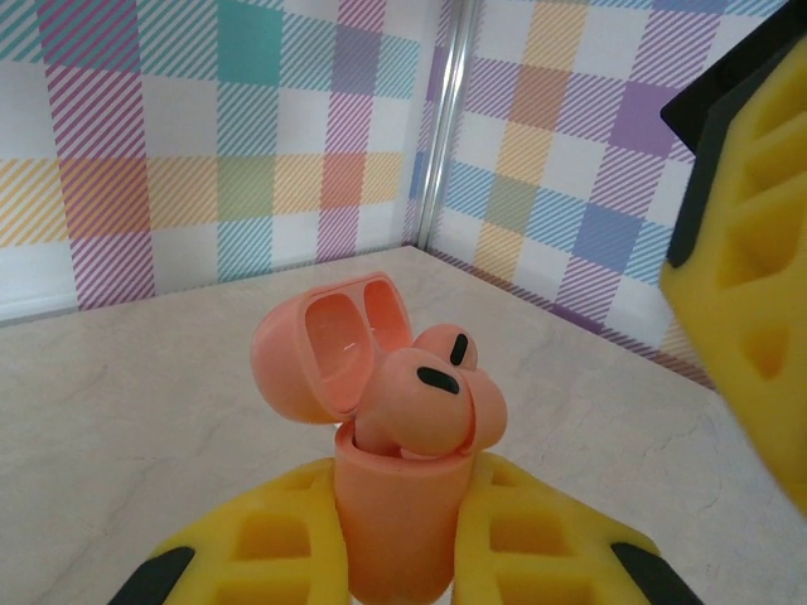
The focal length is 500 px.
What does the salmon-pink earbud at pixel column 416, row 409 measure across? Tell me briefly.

I'd estimate 0.6 inches.

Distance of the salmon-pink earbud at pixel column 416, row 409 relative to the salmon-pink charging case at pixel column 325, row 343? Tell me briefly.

It comes to 1.0 inches.

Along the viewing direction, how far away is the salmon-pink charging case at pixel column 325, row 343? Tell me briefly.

It's about 3.3 inches away.

